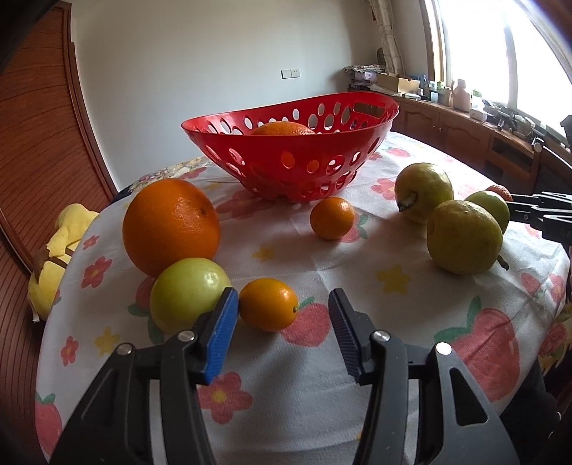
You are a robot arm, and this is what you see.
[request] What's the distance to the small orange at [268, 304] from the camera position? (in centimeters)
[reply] 11.2 cm
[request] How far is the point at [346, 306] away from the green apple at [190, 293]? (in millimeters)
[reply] 73 mm
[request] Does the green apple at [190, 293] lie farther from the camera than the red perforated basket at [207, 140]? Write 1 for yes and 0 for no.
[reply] 0
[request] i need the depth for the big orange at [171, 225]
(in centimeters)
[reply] 12.4 cm
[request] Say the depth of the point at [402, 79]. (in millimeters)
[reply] 1156 mm
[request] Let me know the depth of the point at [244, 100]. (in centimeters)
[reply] 167.0 cm
